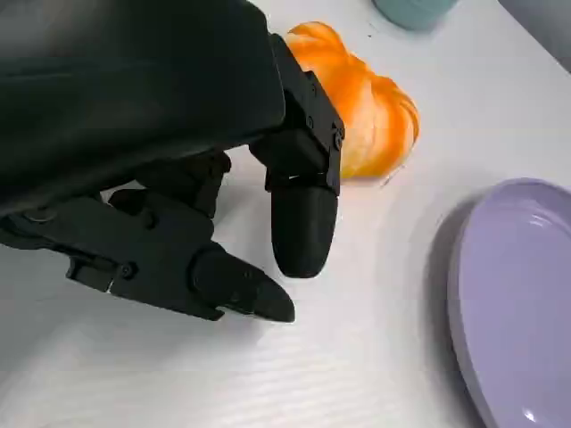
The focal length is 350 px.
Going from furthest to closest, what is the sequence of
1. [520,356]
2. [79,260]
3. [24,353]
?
[520,356], [24,353], [79,260]

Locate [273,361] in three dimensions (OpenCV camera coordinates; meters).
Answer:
(-0.008, 0.069, 0.164)

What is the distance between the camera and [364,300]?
19.1 centimetres

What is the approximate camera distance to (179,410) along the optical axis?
0.145 m

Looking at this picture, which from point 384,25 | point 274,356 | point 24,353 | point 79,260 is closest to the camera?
point 79,260

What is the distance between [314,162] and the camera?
125 mm

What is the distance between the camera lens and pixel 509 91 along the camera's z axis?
318 mm

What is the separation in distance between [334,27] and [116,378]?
254mm

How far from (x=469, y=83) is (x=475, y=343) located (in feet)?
0.694

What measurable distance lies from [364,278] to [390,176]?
0.071 m

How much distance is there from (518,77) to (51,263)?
40.4 centimetres

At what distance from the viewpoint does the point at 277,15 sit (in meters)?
0.238

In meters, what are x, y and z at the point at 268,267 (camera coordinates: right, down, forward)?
(-0.011, 0.027, 0.178)

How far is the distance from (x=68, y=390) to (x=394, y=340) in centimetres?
15.3

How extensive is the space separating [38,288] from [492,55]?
389 mm

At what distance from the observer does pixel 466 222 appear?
0.208 metres

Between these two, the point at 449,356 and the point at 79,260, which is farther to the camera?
the point at 449,356

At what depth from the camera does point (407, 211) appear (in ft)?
0.728

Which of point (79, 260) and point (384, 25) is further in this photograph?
point (384, 25)

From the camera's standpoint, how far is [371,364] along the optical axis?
0.593 feet

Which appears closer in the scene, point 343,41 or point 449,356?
point 449,356

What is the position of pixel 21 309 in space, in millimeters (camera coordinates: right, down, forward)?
(-106, 38, 138)

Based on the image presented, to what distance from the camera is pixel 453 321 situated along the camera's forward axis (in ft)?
0.603
